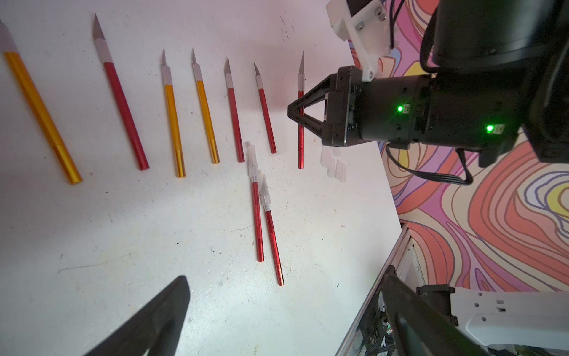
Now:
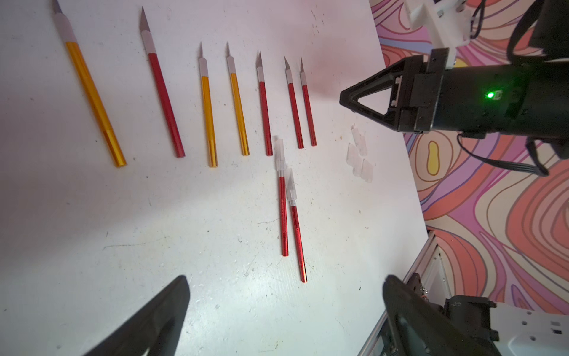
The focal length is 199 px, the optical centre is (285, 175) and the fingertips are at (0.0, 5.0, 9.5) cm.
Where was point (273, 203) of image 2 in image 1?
[246, 209]
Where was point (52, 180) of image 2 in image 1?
out of view
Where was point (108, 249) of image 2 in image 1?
[63, 272]
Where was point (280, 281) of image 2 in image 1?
[256, 286]
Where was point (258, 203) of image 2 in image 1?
[231, 211]
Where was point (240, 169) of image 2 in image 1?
[210, 178]
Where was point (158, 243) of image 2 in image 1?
[122, 261]
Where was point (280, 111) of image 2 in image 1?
[251, 116]
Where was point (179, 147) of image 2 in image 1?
[142, 159]
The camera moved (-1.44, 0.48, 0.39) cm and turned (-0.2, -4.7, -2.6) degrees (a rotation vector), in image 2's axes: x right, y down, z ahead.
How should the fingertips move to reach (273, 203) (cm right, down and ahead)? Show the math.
In image 1: (246, 209)
Lens distortion: small, but non-square pixels can throw off triangulation
Estimated depth: about 25.3 cm
Right of the camera: about -1.5 cm
Down from the camera: about 3.3 cm
From the fingertips = (right, down, depth) - fingertips = (-1.5, 3.3, 25.3) - (0.0, 5.0, 9.5) = (-1.5, -1.7, 15.8) cm
If I closed now, would that point be between the fingertips? no
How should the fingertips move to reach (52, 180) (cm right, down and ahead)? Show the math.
In image 1: out of view, so can't triangulate
Estimated depth: about 13.8 cm
Right of the camera = (x - centre x) * depth / focal length = (52 - 285) * 13.8 / 199 = -16.2 cm
Down from the camera = (y - centre y) * depth / focal length = (180 - 175) * 13.8 / 199 = 0.3 cm
From the fingertips = (right, down, depth) - fingertips = (-16.2, 0.3, 13.8) - (0.0, 5.0, 9.5) = (-16.2, -4.7, 4.3) cm
If I closed now, would that point be between the fingertips? no
